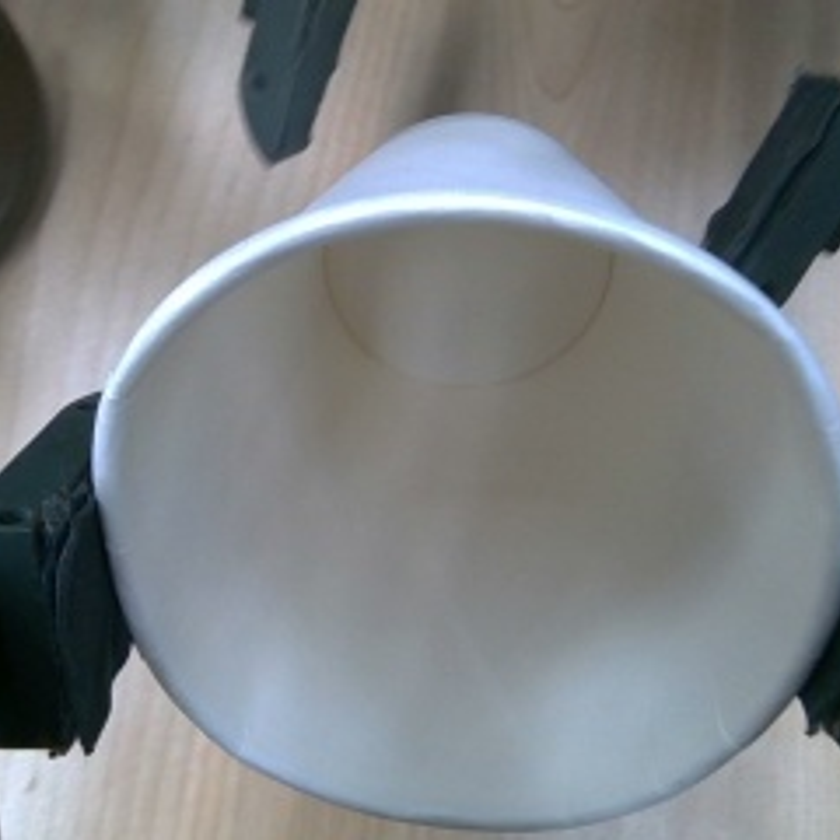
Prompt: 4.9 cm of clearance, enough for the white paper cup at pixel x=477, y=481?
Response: Nope

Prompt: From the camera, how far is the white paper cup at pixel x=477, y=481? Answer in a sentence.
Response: From the viewpoint of this photo, the white paper cup at pixel x=477, y=481 is 0.109 m away.

